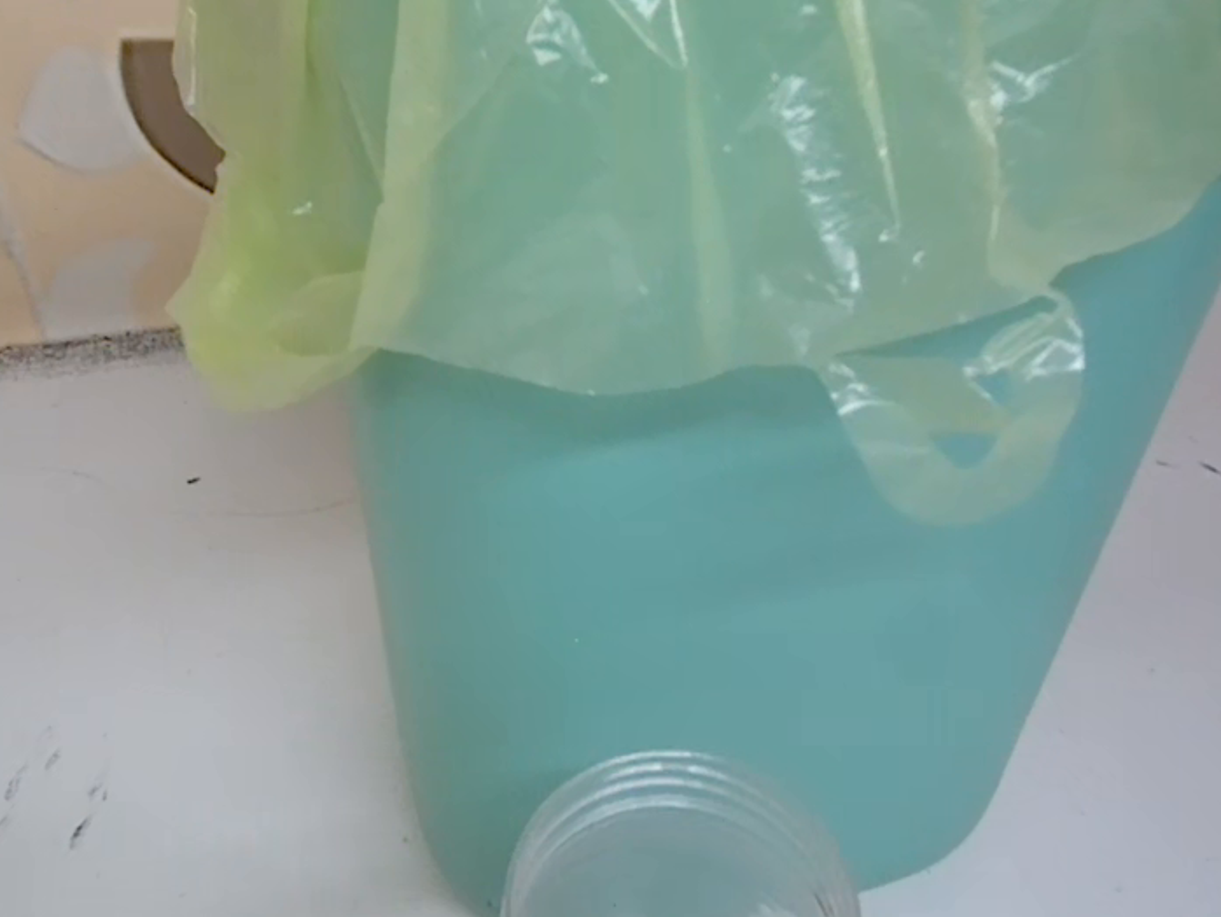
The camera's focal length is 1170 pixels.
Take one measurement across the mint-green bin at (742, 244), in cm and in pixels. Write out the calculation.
Actual size ≈ 20.8 cm
Edges: (193, 271), (1178, 374)
Size in the image = √((1178 - 193)² + (374 - 271)²) = 990 px
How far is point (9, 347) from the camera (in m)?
0.569
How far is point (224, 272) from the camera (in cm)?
24.5
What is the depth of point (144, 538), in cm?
45.0
